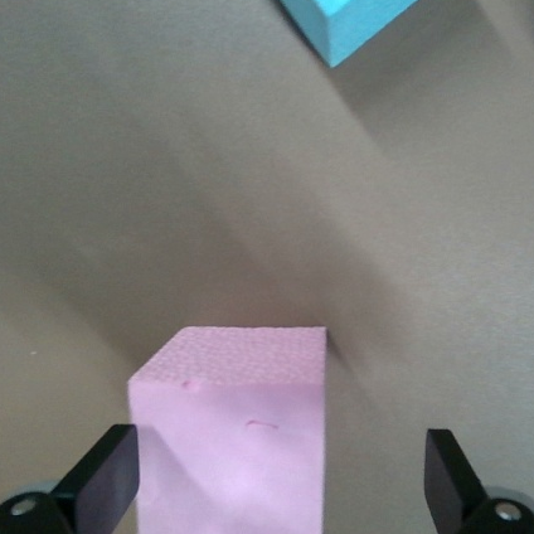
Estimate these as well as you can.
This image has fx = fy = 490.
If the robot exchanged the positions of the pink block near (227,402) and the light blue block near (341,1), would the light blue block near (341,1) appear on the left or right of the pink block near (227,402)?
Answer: left
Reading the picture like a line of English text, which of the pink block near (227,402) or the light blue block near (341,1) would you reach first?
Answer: the pink block
